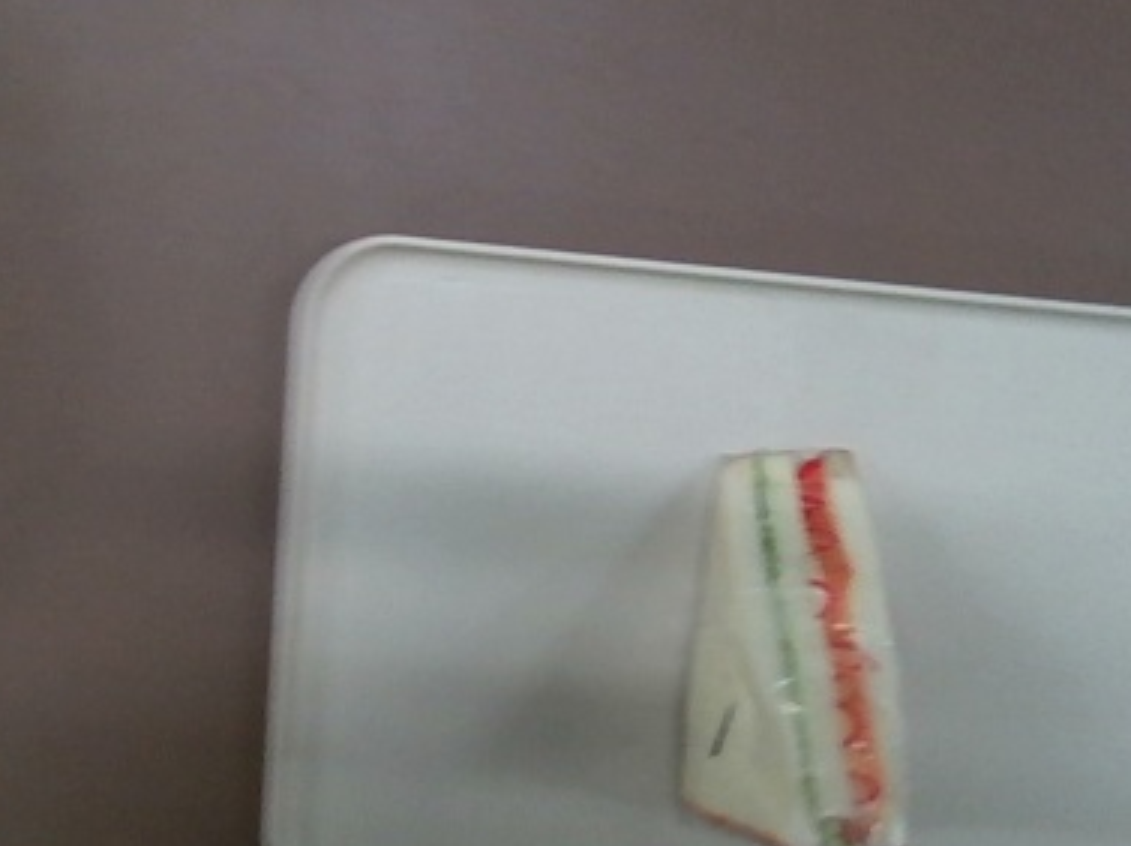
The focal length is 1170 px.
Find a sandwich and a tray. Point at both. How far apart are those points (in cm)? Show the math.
Sandwich: pixel (802, 652), depth: about 38.6 cm
Tray: pixel (475, 583), depth: about 44.3 cm
Difference across the image: about 10.9 cm
Depth difference = 44.3 - 38.6 = 5.7 cm
Distance = sqrt(difference across the image^2 + depth difference^2) = sqrt(10.9^2 + 5.7^2) = 12.3 cm
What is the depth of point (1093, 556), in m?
0.436
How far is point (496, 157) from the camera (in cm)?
40.8
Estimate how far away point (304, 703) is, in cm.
45.5
